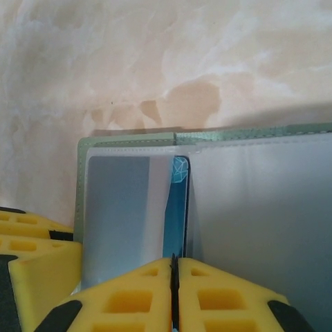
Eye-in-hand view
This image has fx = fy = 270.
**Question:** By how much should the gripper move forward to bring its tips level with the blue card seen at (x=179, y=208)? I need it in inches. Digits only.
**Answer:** 0.7

